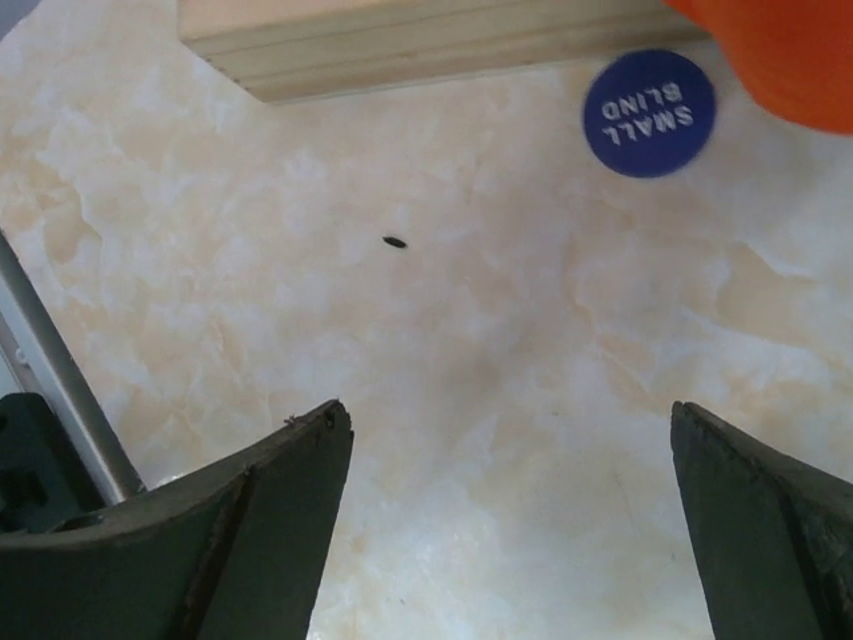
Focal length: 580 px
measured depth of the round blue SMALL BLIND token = 8.2 inches
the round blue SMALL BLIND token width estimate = 1.9 inches
